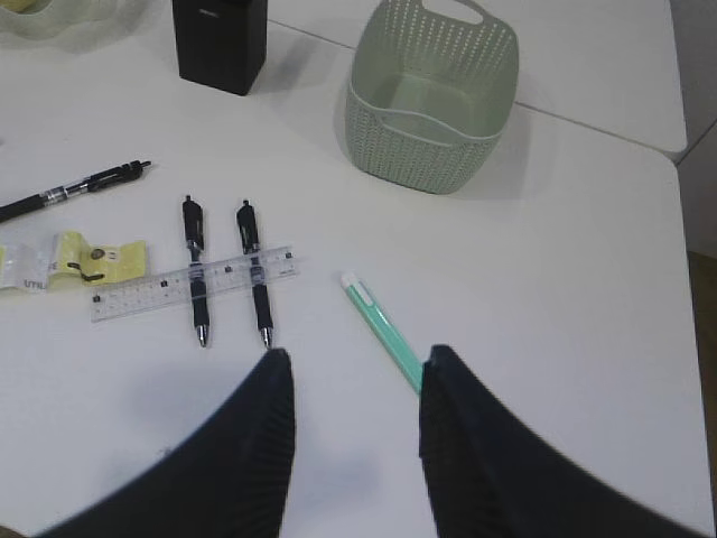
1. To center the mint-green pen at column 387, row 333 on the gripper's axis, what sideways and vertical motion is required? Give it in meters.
Move the gripper 0.030 meters right and 0.172 meters down.
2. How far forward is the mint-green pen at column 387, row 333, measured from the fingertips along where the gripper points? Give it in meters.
Still 0.272 meters.
